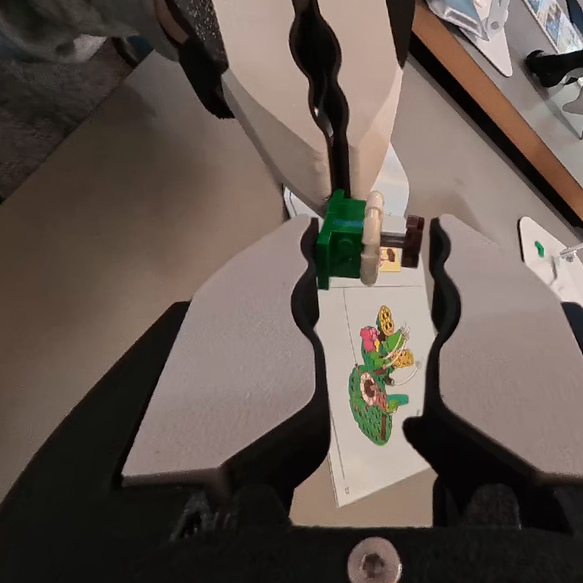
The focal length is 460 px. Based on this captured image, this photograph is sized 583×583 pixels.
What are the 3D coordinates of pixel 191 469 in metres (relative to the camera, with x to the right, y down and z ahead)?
(-0.013, 0.024, 0.070)

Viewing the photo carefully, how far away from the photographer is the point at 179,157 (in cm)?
28.4

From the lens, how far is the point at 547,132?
55.1cm

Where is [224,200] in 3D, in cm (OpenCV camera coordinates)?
(-3.8, -5.8, 29.2)

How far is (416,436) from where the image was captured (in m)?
0.299

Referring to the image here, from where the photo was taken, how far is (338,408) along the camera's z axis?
0.951 ft

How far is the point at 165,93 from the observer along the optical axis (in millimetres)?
291

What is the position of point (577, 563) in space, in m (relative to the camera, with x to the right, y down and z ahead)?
(0.031, 0.030, 0.048)

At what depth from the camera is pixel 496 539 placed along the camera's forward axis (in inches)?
2.02

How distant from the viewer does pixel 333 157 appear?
15.1cm

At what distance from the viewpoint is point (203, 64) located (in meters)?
0.167

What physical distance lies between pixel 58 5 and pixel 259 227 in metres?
0.150

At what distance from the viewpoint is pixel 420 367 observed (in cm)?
34.1
